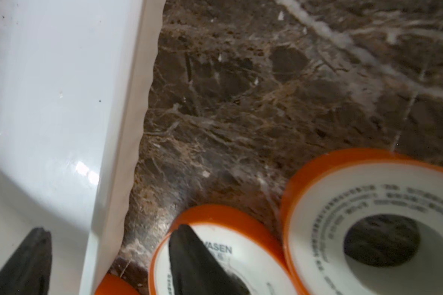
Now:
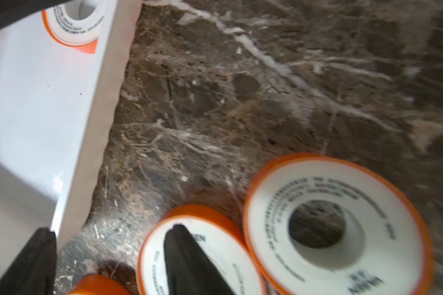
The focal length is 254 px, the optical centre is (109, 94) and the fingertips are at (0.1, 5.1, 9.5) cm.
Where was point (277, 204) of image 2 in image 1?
[330, 216]
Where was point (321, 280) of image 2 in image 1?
out of view
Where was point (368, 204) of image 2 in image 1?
out of view
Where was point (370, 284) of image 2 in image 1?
out of view
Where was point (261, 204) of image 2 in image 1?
[308, 214]
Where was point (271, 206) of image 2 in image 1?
[321, 218]
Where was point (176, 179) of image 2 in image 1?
[195, 174]
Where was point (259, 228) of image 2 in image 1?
[304, 243]
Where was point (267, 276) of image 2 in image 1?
out of view
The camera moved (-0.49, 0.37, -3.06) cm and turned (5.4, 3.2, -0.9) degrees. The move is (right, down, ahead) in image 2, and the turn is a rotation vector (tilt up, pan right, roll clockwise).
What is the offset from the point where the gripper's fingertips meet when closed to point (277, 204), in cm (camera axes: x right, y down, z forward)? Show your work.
Match in image 1: (330, 216)
Lens distortion: small
Without the rotation = (330, 216) rotated by (-5.4, -3.2, 0.9) degrees = (314, 244)
Parallax in y = 244 − 204 = 40 px
Pixels from centre = 244 − 94 = 150 px
Depth = (focal length × move down − pixels from centre × move ahead) / parallax = (254 × 0.37 − 150 × (-3.06)) / 40 = (93.98 − (-459)) / 40 = 552.98 / 40 = 13.8 cm
Right of the camera ≈ 9.1 cm
Down from the camera ≈ 5.6 cm
Offset = (right, down, depth) − fingertips = (9.1, 5.6, 13.8) − (0.1, 5.1, 9.5) = (9.0, 0.5, 4.3) cm
Would the fingertips close on that exact spot? no
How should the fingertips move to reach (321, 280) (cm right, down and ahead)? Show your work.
Match in image 1: out of view, so can't triangulate
Depth ≈ 12.7 cm
Right of the camera ≈ 10.6 cm
Down from the camera ≈ 8.7 cm
Offset = (right, down, depth) − fingertips = (10.6, 8.7, 12.7) − (0.1, 5.1, 9.5) = (10.5, 3.6, 3.2) cm
Would the fingertips close on that exact spot? no
